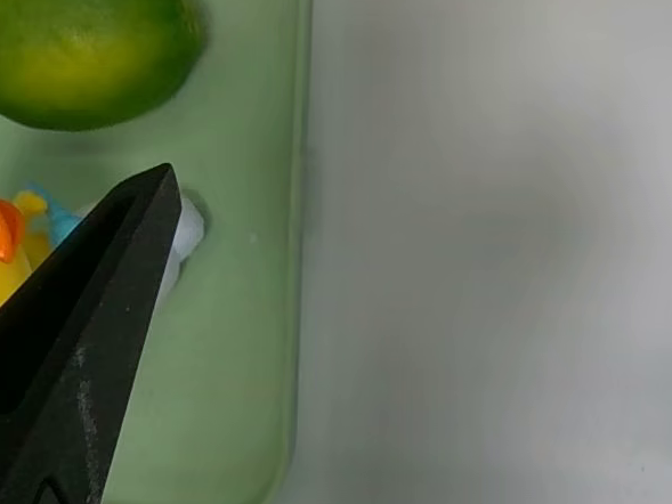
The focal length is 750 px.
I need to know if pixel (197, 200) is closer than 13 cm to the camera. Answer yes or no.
no
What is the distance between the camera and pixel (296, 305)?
27.6 cm
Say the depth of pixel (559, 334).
25.0 cm
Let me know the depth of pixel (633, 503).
23.6 cm
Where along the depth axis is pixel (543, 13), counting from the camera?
26.6 cm
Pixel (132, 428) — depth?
28.8 cm
